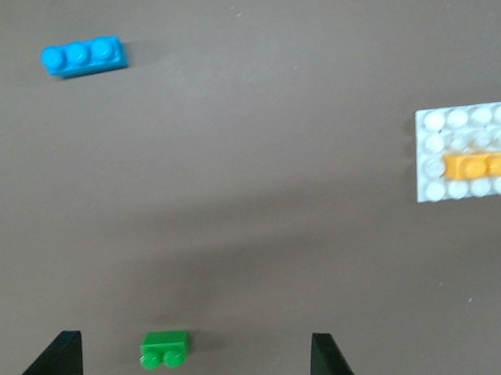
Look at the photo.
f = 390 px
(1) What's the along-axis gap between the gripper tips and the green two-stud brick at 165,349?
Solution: about 376 millimetres
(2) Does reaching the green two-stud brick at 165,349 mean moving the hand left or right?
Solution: left
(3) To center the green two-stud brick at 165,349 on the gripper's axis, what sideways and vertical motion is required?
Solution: left: 73 millimetres, down: 193 millimetres
